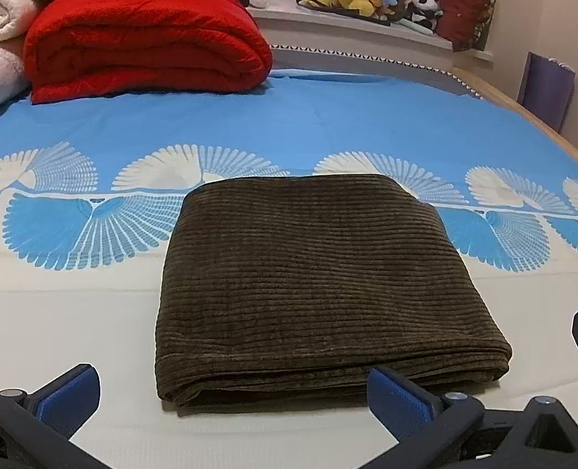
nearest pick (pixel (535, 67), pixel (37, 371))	pixel (37, 371)
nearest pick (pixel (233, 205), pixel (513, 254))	pixel (233, 205)
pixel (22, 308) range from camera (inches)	14.0
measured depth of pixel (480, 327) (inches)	14.6
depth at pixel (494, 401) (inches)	13.6
